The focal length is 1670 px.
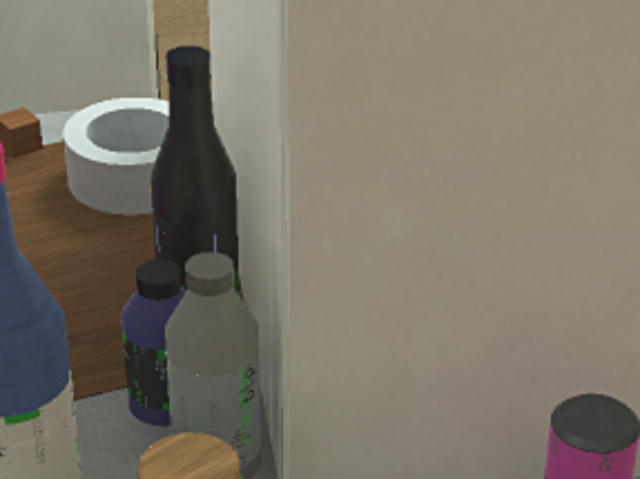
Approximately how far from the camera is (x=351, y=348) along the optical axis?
40.55 inches

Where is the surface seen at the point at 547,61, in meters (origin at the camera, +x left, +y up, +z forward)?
(-0.127, 0.099, 0.939)

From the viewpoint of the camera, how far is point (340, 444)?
3.515 ft

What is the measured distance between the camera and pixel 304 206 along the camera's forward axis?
3.177 feet

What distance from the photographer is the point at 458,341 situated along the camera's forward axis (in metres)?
1.039

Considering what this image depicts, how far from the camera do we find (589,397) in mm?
988

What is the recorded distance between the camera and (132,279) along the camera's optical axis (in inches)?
51.95

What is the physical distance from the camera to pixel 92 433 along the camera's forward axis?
1165 mm

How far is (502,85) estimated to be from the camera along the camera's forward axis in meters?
0.944

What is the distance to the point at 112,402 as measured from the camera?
1194 mm
